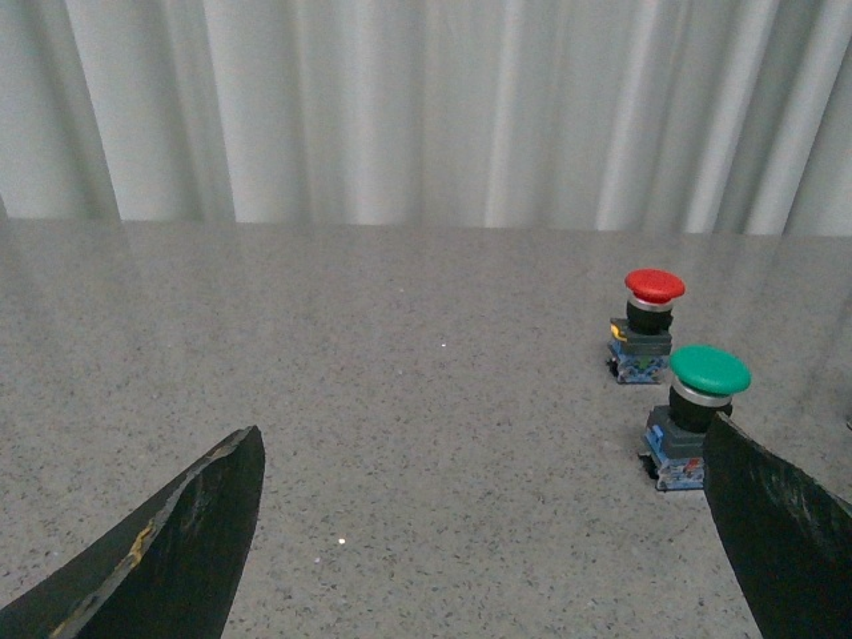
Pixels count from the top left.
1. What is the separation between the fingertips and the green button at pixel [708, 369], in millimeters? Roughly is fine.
Distance is 210 millimetres.
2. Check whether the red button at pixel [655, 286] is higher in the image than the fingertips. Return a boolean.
True.
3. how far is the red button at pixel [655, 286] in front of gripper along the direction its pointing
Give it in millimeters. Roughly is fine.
234 millimetres or so.
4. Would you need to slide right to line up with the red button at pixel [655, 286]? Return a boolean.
True
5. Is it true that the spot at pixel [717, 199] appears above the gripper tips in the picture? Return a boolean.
True.
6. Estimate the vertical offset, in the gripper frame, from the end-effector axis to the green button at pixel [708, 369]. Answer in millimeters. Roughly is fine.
The gripper should go 81 millimetres down.
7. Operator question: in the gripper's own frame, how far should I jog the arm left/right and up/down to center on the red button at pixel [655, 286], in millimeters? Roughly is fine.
Move 141 millimetres right and 80 millimetres down.
